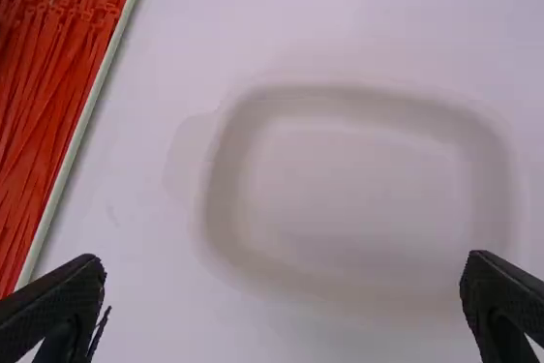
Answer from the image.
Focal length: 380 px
To reach the white dish near (359, 97), the hand has to go right.
In the gripper's forward direction, the gap from the tips to the white dish near (359, 97) measures 17.1 centimetres.
